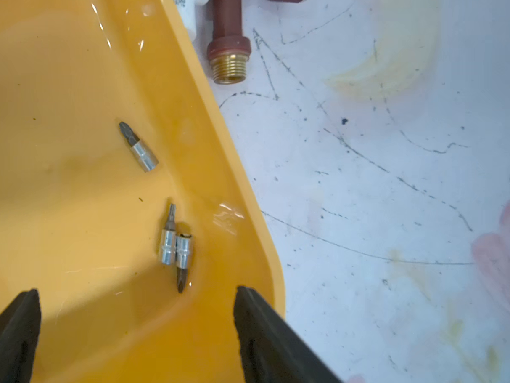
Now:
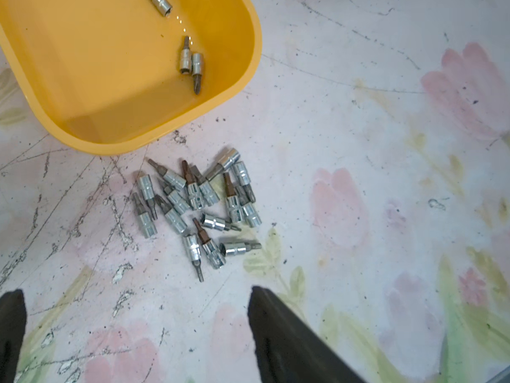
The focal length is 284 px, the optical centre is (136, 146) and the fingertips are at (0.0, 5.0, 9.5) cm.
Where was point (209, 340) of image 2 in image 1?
out of view
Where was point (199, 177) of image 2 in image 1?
out of view
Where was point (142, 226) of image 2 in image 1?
out of view
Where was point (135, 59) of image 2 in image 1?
[97, 241]
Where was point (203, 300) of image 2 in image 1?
out of view
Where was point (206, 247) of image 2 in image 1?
out of view
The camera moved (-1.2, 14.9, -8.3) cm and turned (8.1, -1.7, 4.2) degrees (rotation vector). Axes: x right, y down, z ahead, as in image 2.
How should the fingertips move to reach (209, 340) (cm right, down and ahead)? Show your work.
Match in image 1: out of view, so can't triangulate
Depth by eye ≈ 21.4 cm
Right of the camera ≈ 5.5 cm
Down from the camera ≈ 13.7 cm
Offset = (right, down, depth) − fingertips = (5.5, 13.7, 21.4) − (0.0, 5.0, 9.5) = (5.5, 8.7, 11.9) cm
Between the fingers? no
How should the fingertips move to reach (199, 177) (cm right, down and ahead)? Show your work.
Match in image 1: out of view, so can't triangulate
Depth by eye ≈ 23.1 cm
Right of the camera = (x − centre x) × depth ÷ focal length = (199 − 136) × 23.1 ÷ 284 = 5.1 cm
Down from the camera = (y − centre y) × depth ÷ focal length = (177 − 146) × 23.1 ÷ 284 = 2.5 cm
Offset = (right, down, depth) − fingertips = (5.1, 2.5, 23.1) − (0.0, 5.0, 9.5) = (5.1, -2.5, 13.6) cm
Between the fingers? no
